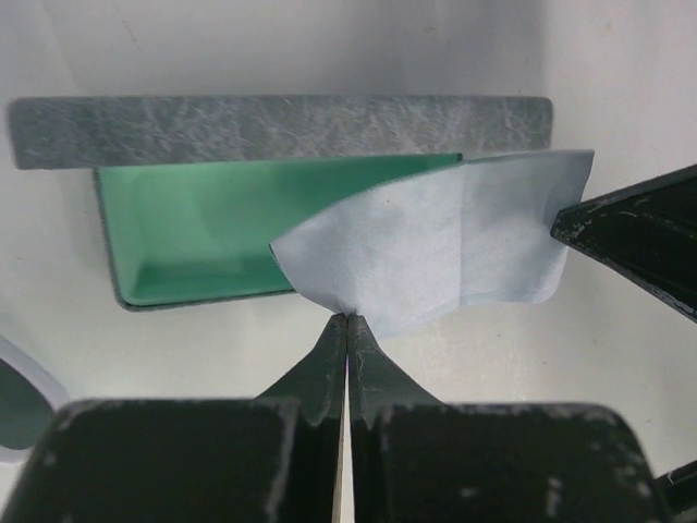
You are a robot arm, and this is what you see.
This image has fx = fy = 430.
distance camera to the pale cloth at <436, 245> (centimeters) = 16.7
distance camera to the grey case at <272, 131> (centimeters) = 11.5
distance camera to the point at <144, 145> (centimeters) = 10.7
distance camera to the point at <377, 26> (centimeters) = 19.6
